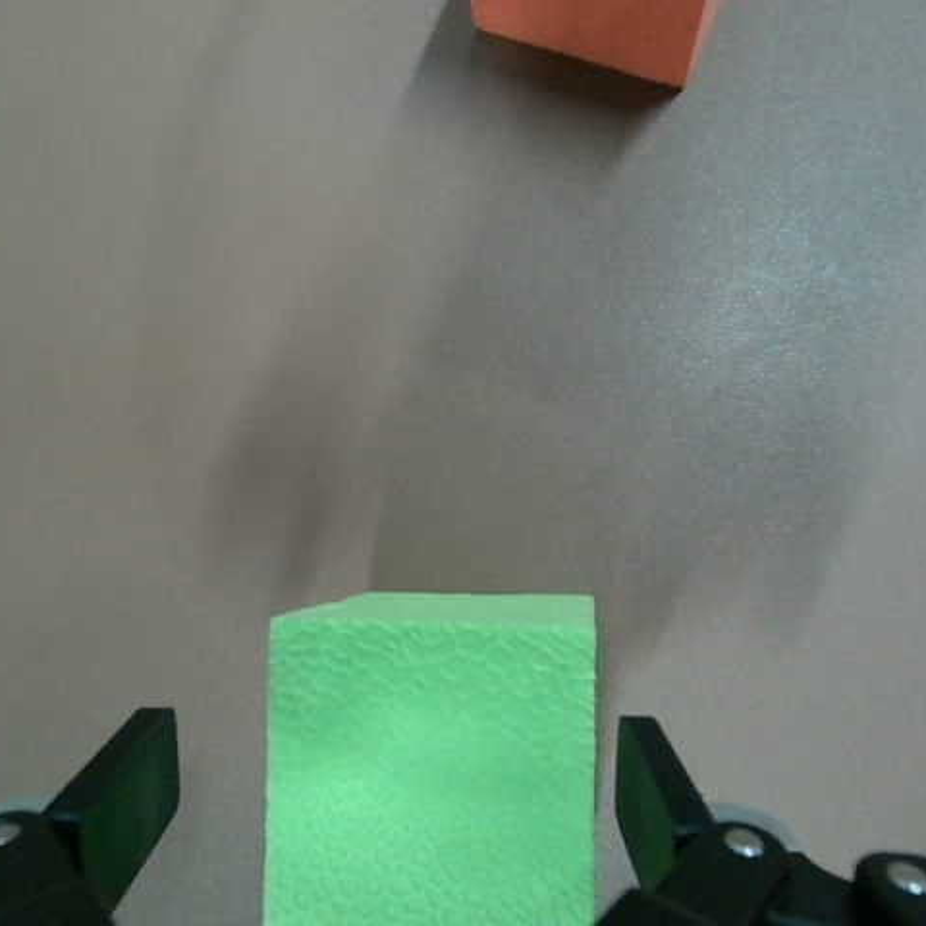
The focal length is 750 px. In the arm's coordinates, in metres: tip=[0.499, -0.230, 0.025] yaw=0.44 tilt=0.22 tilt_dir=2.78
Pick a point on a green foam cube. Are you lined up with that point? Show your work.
Green foam cube: at (435, 753)
Spot straight below the gripper: (399, 754)
Error right in the image ≈ 0.013 m
Error up in the image ≈ 0.009 m
Image right, in the arm's axes = (cos(yaw), sin(yaw)) = (cos(0.44), sin(0.44)) = (0.905, 0.426)
Image up, in the arm's axes = (-sin(yaw), cos(yaw)) = (-0.426, 0.905)
Move = error right * image right + error up * image up = 0.013 * (0.905, 0.426) + 0.009 * (-0.426, 0.905) = (0.008, 0.014) m
New position = tip + move = (0.499, -0.230) + (0.008, 0.014) = (0.507, -0.216) m
Length of the move = sqrt(0.008^2 + 0.014^2) = 0.016 m
Lined up (within 0.02 m)? 0.016 < 0.02, so yes
